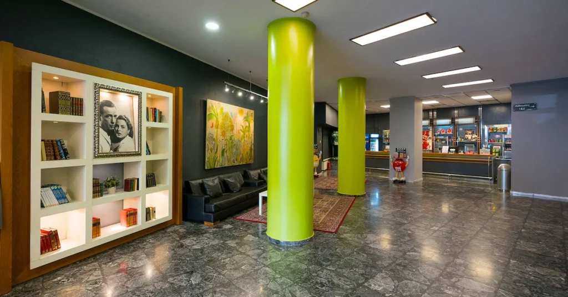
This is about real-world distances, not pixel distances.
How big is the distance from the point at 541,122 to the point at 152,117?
33.4ft

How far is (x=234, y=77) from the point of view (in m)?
7.22

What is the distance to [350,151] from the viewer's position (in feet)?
24.7

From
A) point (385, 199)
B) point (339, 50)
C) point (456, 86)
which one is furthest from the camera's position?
point (456, 86)

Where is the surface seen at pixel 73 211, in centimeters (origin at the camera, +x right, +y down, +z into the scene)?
(-285, 85, 347)

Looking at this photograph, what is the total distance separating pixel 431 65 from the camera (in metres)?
6.14

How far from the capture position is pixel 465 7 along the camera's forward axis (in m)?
3.56

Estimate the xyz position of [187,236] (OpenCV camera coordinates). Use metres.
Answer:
(-1.61, 1.47, 4.27)

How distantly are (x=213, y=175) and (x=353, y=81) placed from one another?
186 inches

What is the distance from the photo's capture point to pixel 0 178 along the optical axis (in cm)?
267

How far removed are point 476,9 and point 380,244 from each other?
145 inches

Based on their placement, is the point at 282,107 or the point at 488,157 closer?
the point at 282,107

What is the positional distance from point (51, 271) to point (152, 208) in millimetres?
1553

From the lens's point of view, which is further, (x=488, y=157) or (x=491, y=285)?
(x=488, y=157)

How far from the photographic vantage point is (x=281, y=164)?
3.90 meters

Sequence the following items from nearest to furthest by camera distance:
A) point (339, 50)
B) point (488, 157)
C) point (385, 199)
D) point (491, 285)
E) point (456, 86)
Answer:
1. point (491, 285)
2. point (339, 50)
3. point (385, 199)
4. point (456, 86)
5. point (488, 157)

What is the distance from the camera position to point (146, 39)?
4.69 meters

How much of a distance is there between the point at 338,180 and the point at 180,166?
4.67m

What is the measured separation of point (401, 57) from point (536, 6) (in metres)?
2.33

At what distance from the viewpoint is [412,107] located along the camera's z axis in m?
10.0

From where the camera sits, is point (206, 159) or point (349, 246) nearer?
point (349, 246)

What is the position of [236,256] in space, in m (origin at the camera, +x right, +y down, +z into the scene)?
(-0.66, 1.49, 3.52)

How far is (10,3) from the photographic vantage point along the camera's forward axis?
10.00 ft
